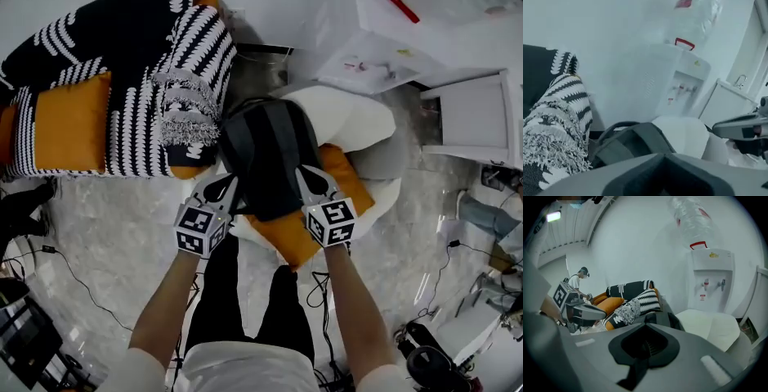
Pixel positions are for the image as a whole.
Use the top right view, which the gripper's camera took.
> How much farther into the scene does point x=727, y=118 lie than point x=576, y=54 (cm)? Format: JSON
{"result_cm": 51.2}
> Is point x=741, y=112 further away from the camera than point x=626, y=52? Format: JSON
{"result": true}
> How far away from the viewer does point x=713, y=25 sit (cm)? Format: JSON
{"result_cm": 47.3}
> Who's closer to the camera, point x=623, y=126 or point x=683, y=38? Format: JSON
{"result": "point x=623, y=126"}
> Find the real distance, not the image one, between point x=576, y=54 and point x=741, y=112. Report lengths in cm. Format: JSON
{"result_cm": 151.6}
> distance from point x=683, y=38 to point x=727, y=118 (cm)? Format: JSON
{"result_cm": 109.0}
